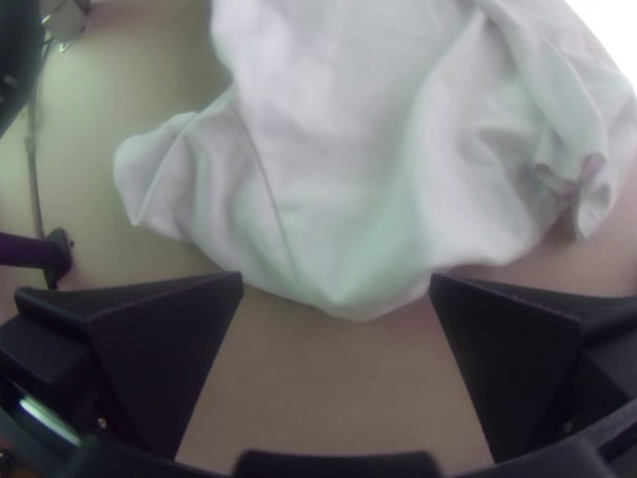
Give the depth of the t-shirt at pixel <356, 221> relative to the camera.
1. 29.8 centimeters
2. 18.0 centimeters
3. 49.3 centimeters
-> 2
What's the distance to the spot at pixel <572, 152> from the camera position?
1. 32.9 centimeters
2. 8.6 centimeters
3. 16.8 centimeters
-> 3
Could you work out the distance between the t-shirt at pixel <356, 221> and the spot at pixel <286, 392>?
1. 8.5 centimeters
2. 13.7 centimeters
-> 2
